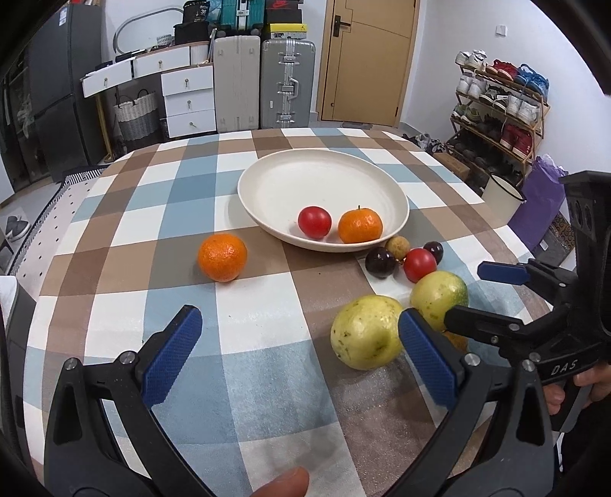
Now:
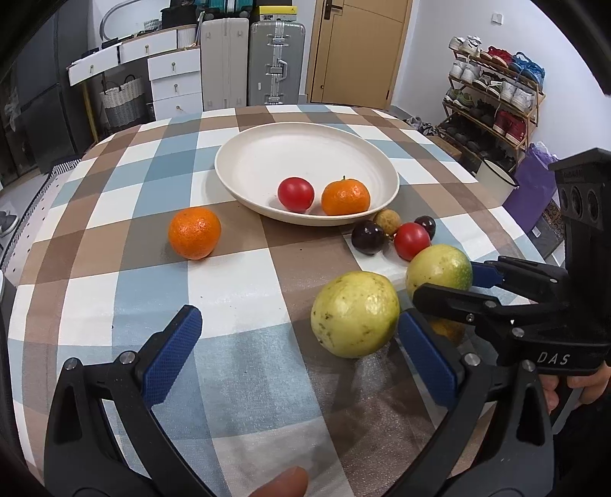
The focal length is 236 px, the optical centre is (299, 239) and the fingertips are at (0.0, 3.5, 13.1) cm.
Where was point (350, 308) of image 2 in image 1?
[366, 327]
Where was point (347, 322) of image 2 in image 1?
[362, 339]
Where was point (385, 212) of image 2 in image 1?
[396, 238]
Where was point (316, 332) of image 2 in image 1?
[335, 348]
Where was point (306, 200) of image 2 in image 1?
[324, 227]
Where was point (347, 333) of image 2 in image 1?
[362, 348]
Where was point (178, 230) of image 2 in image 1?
[209, 255]
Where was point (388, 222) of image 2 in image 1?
[398, 248]
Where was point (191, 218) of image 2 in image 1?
[220, 245]
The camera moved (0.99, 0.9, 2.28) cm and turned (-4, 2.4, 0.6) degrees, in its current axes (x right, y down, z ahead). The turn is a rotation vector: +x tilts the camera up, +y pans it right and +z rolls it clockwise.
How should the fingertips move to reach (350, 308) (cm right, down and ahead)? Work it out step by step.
Match in image 1: (366, 327)
Lens distortion: small
With the camera's turn undone = (366, 327) rotated by (4, -2.4, -0.6) degrees = (355, 307)
Disparity in x = 355 - 350 = 5 px, too small to triangulate
Depth by eye: about 12.9 cm
Right of the camera: about 3.0 cm
Down from the camera: about 3.9 cm
Offset = (right, down, depth) - fingertips = (3.0, 3.9, 12.9) - (0.0, 3.5, 13.1) = (3.0, 0.4, -0.2) cm
Would closing now pinch that exact spot? maybe
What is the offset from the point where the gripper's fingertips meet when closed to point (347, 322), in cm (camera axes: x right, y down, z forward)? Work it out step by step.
Match in image 1: (362, 339)
Lens distortion: small
With the camera's turn undone = (362, 339) rotated by (4, -2.4, -0.6) degrees = (351, 319)
Disparity in x = 351 - 347 = 4 px, too small to triangulate
Depth by eye: about 12.7 cm
Right of the camera: about 2.8 cm
Down from the camera: about 4.7 cm
Offset = (right, down, depth) - fingertips = (2.8, 4.7, 12.7) - (0.0, 3.5, 13.1) = (2.8, 1.2, -0.4) cm
Would closing now pinch that exact spot? maybe
